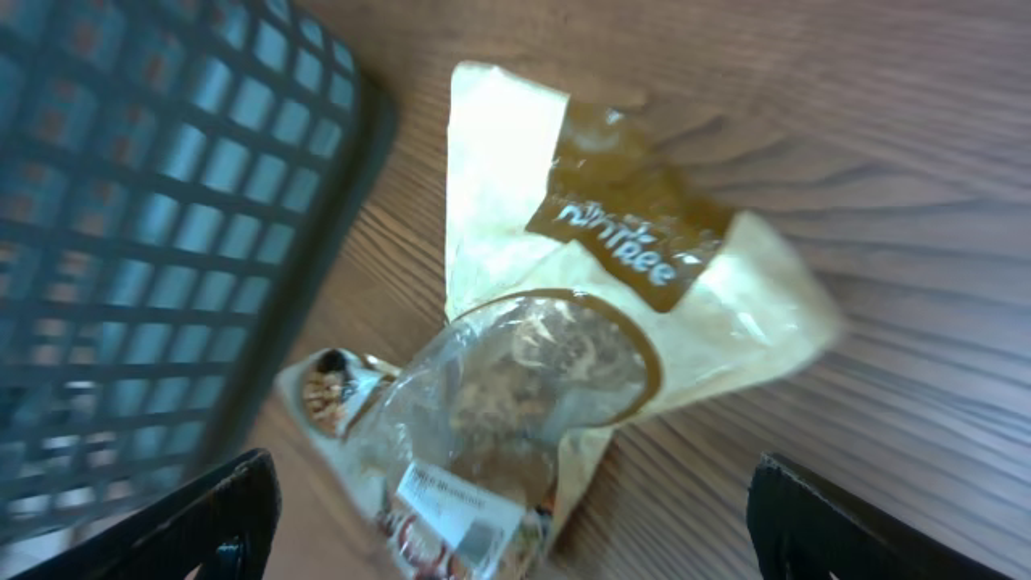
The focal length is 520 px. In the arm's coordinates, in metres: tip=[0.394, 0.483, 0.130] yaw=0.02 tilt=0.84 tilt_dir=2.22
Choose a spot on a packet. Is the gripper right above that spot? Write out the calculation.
Packet: pixel (638, 305)
Where the gripper would land: (702, 439)
Gap right in the picture ~ -0.006 m
Gap up in the picture ~ 0.046 m
Picture right, in the arm's axes = (cos(yaw), sin(yaw)) = (cos(0.02), sin(0.02)) = (1.000, 0.020)
Picture up, in the arm's axes = (-sin(yaw), cos(yaw)) = (-0.020, 1.000)
Move = gap right * picture right + gap up * picture up = -0.006 * (1.000, 0.020) + 0.046 * (-0.020, 1.000) = (-0.007, 0.046) m
New position = tip + move = (0.394, 0.483) + (-0.007, 0.046) = (0.387, 0.529) m
Length of the move = sqrt((-0.007)**2 + 0.046**2) = 0.047 m
Lined up (within 0.02 m)? 0.047 >= 0.02, so no
